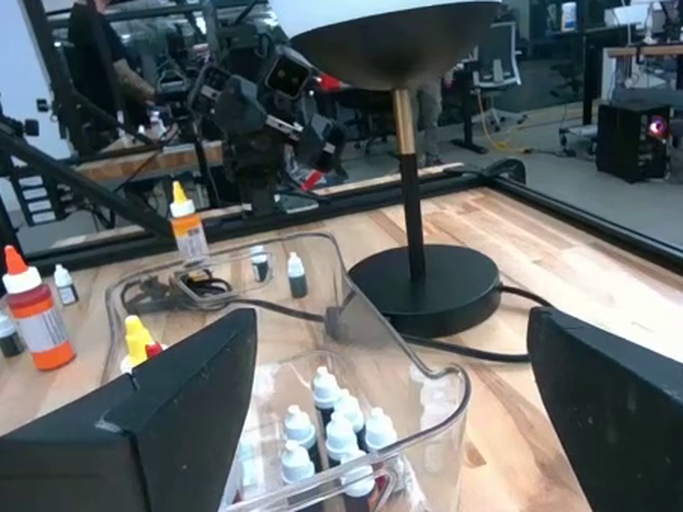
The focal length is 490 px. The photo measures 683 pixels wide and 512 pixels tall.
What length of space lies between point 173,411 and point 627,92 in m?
4.047

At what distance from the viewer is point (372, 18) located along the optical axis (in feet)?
1.075

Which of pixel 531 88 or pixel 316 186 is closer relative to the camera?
pixel 316 186

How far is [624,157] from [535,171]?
0.679 metres

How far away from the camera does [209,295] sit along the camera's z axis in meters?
0.539

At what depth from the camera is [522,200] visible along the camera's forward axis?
710mm

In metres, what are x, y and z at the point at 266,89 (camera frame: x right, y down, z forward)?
(-0.086, -0.192, 0.571)

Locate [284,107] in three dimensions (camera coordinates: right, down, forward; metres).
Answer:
(-0.066, -0.173, 0.577)

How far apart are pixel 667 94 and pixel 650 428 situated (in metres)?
3.897

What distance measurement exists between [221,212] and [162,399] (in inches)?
30.52

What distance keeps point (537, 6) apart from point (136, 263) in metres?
4.305

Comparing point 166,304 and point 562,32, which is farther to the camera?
point 562,32

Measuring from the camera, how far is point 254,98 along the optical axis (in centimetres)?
52.9

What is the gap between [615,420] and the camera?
0.080 metres

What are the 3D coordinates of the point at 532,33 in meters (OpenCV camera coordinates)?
(1.616, -1.875, 4.071)

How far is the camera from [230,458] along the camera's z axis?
0.297 feet

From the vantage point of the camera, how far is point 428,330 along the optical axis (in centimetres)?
42.1

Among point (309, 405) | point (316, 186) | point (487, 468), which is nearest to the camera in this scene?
point (487, 468)

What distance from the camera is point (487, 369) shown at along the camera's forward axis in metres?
0.370

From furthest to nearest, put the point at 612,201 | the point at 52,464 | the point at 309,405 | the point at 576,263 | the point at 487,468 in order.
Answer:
1. the point at 612,201
2. the point at 576,263
3. the point at 309,405
4. the point at 487,468
5. the point at 52,464

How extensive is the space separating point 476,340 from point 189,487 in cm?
36.4

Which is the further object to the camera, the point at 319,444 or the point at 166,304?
the point at 166,304

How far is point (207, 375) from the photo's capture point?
7.9 centimetres
